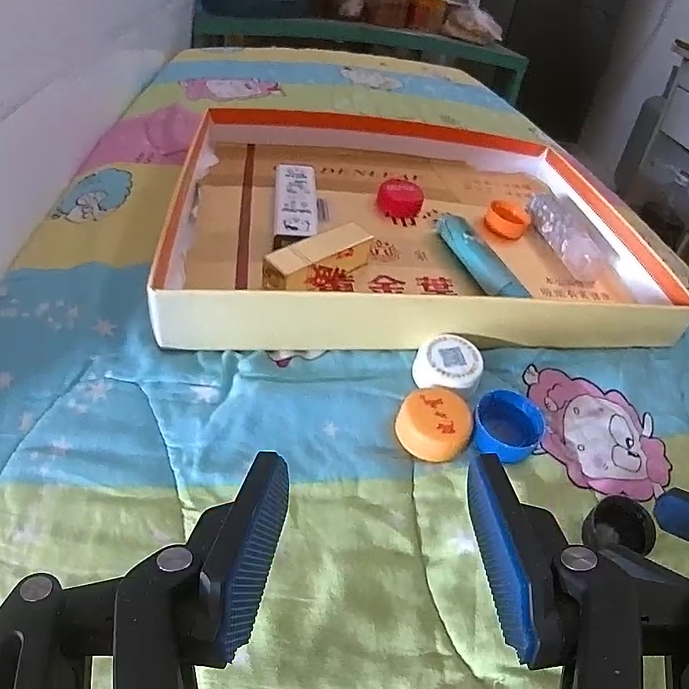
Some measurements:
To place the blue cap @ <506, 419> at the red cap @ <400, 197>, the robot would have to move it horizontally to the left in the image.
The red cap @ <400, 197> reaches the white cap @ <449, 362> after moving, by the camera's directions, 0.017 metres to the right, 0.099 metres down and 0.092 metres back.
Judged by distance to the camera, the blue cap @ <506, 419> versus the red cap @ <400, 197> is closer.
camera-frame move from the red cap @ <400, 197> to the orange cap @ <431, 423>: 0.007 metres to the right, 0.121 metres down and 0.115 metres back
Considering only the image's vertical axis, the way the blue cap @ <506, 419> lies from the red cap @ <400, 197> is down.
